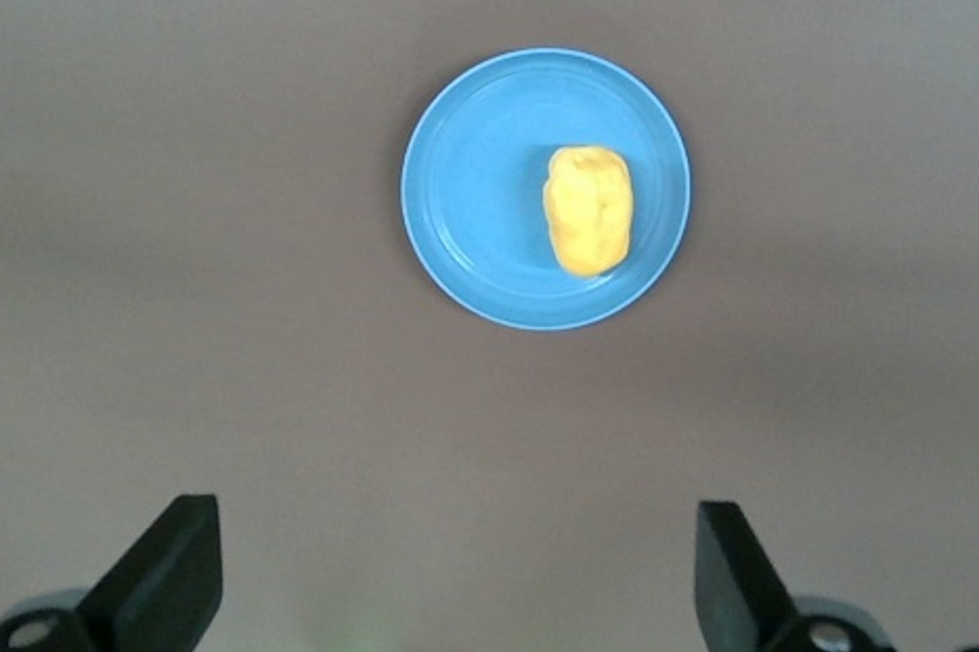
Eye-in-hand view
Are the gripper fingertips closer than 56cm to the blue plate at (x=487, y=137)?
yep
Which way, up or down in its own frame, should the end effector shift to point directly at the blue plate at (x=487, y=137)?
up
